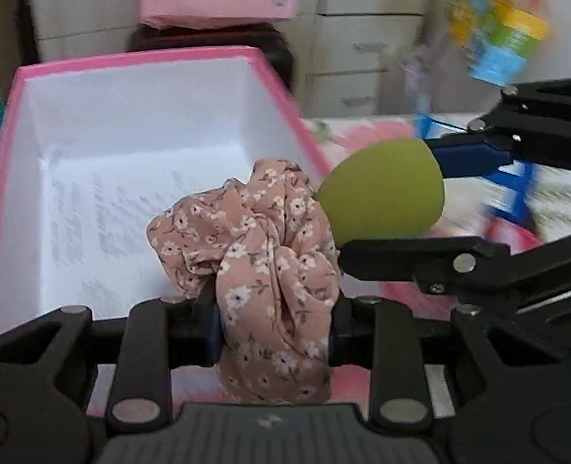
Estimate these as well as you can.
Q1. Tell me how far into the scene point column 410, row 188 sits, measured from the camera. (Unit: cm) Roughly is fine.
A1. Close to 15 cm.

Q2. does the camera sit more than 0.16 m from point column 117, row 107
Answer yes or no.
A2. Yes

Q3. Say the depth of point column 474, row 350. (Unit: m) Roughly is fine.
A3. Approximately 0.08 m.

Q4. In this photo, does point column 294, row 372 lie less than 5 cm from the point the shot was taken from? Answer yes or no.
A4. No

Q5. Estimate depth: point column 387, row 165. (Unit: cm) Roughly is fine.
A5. 16 cm from the camera.

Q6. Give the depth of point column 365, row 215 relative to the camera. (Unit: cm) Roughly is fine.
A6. Around 16 cm.

